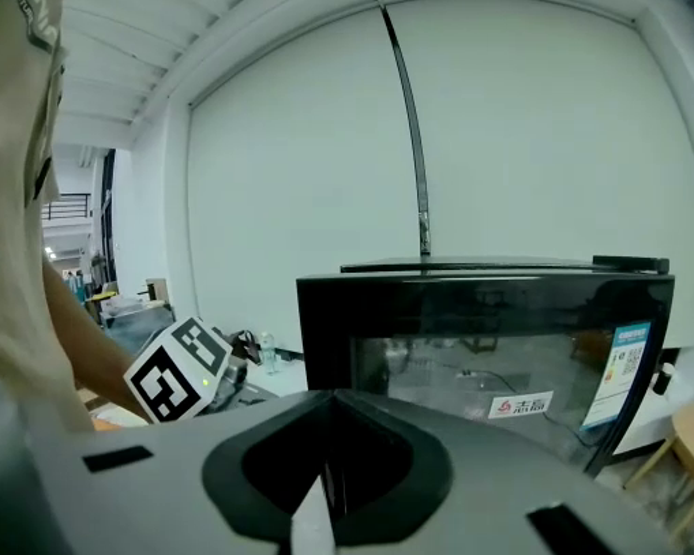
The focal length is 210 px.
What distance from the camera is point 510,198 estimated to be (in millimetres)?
690

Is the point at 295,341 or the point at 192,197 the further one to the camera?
the point at 192,197

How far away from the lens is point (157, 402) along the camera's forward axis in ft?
0.361

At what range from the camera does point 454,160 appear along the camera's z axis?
2.482 ft

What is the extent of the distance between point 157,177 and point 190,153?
34.0 centimetres

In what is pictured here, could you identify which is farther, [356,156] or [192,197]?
[192,197]

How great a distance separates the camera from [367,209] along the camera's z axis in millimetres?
891

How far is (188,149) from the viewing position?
1.320 m

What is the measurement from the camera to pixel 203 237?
1.336 meters

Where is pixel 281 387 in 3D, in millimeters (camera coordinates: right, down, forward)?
(-355, 605, 1004)

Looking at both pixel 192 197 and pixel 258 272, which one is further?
pixel 192 197

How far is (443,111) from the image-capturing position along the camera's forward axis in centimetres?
72.9

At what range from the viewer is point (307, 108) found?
0.917 metres

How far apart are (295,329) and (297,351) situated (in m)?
0.137

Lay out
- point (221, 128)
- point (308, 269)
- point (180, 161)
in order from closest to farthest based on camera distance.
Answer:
point (308, 269), point (221, 128), point (180, 161)

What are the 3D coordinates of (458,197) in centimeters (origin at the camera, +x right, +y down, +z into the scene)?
(46.3, -33.5, 77.8)

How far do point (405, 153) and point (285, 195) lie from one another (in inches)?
24.59

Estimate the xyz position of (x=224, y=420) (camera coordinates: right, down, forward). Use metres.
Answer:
(-0.047, 0.056, 0.062)

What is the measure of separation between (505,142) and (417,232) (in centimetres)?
54.6

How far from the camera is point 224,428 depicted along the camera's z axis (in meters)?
0.056

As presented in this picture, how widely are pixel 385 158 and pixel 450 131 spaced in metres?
0.311

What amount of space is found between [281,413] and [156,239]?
2011 mm

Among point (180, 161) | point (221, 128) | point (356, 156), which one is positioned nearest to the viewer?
point (356, 156)
